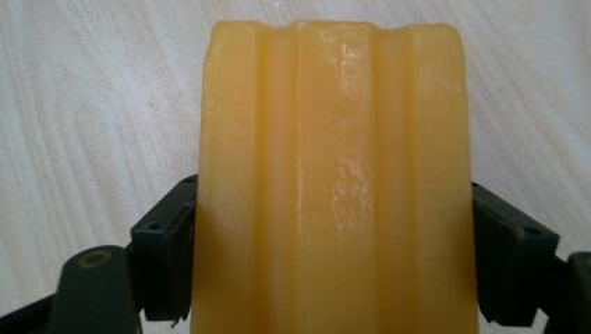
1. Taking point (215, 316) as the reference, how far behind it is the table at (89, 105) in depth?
About 4.1 centimetres.
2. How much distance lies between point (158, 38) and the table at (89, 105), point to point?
About 3.5 centimetres, straight-line.
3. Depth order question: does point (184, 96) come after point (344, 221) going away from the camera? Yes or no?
yes
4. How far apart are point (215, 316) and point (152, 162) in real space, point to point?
Straight line: 6.3 centimetres.
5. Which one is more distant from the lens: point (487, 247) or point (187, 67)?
Point (187, 67), it's more distant.
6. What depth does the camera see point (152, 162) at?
Point (152, 162) sits about 10.9 centimetres away.
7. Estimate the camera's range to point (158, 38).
The depth is 11.3 centimetres.
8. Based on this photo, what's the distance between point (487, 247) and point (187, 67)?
11.0 centimetres
